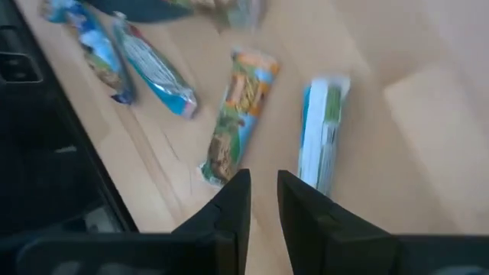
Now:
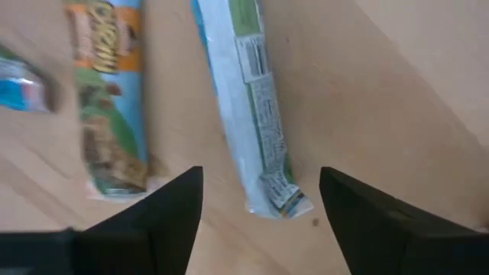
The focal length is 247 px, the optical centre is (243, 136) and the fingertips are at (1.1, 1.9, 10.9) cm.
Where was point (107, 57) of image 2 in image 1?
[245, 105]
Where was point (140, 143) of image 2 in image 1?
[239, 156]
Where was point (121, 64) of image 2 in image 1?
[250, 111]
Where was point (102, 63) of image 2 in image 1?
[241, 107]
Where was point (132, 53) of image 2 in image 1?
[258, 107]
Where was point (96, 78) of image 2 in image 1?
[235, 114]
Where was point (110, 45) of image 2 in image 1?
[249, 99]
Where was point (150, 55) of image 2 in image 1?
[264, 108]
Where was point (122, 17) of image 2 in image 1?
[261, 87]
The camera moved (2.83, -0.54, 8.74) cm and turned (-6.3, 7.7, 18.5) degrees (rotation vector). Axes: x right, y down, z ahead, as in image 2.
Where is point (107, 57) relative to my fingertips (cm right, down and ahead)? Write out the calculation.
Match in image 1: (245, 105)
Lens distortion: small
With the camera's turn undone = (245, 105) rotated by (6.3, -7.7, -18.5) degrees = (197, 83)
Shift in x = 197 - 107 = 90 px
Pixels from centre = 197 - 243 = -46 px
Depth = (focal length * move right - pixels from centre * move ahead) / shift = (247 * 2.83 - (-46) * 8.74) / 90 = (699.01 - (-402.04)) / 90 = 1101.05 / 90 = 12.2 cm
Right of the camera = (x - centre x) * depth / focal length = (107 - 243) * 12.2 / 247 = -6.7 cm
Down from the camera = (y - centre y) * depth / focal length = (57 - 136) * 12.2 / 247 = -3.9 cm
From the fingertips = (right, down, depth) - fingertips = (-6.7, -3.9, 12.2) - (1.1, 1.9, 10.9) = (-7.8, -5.8, 1.3) cm
Between the fingers? no
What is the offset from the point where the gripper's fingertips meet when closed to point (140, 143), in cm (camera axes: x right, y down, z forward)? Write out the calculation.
Match in image 1: (239, 156)
Lens distortion: small
With the camera's turn undone = (239, 156) rotated by (6.3, -7.7, -18.5) degrees = (208, 135)
Shift in x = 208 - 140 = 68 px
Pixels from centre = 208 - 243 = -35 px
Depth = (focal length * move right - pixels from centre * move ahead) / shift = (247 * 2.83 - (-35) * 8.74) / 68 = (699.01 - (-305.9)) / 68 = 1004.91 / 68 = 14.8 cm
Right of the camera = (x - centre x) * depth / focal length = (140 - 243) * 14.8 / 247 = -6.2 cm
Down from the camera = (y - centre y) * depth / focal length = (143 - 136) * 14.8 / 247 = 0.4 cm
From the fingertips = (right, down, depth) - fingertips = (-6.2, 0.4, 14.8) - (1.1, 1.9, 10.9) = (-7.3, -1.5, 3.9) cm
Between the fingers? no
